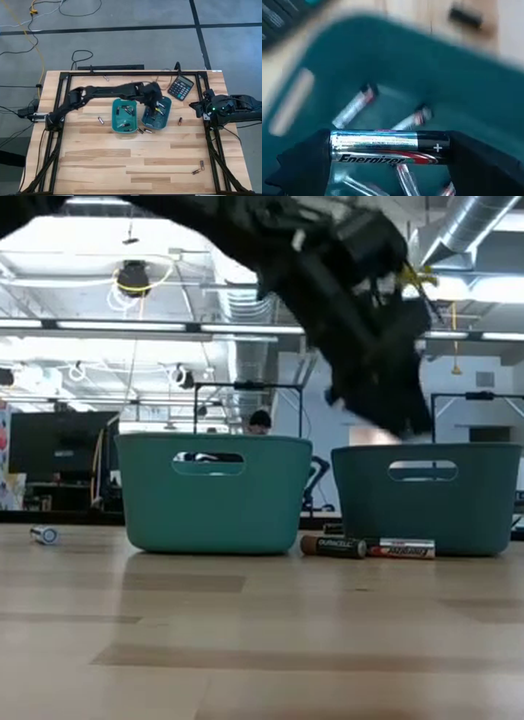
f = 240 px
camera to the silver-and-black battery located at <389, 148> distance pls
Use cm. Format: JSON Answer: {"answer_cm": 9.6}
